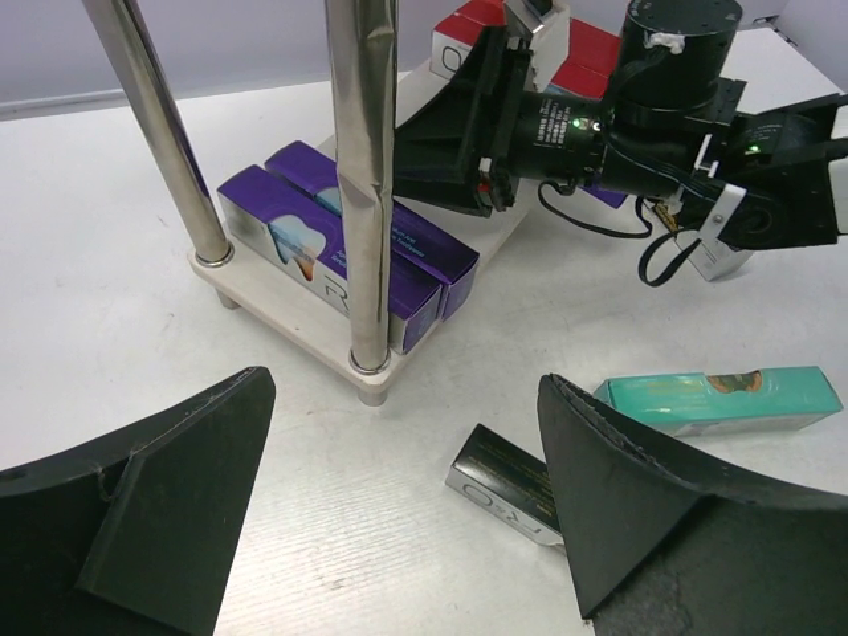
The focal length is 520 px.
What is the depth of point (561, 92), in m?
0.495
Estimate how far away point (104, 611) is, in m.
0.072
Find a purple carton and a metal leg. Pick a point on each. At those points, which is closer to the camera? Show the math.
Purple carton: at (269, 215), depth ≈ 38.0 cm
Metal leg: at (119, 23), depth ≈ 24.6 cm
Depths: 24.6 < 38.0
Closer: metal leg
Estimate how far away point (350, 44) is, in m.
0.170
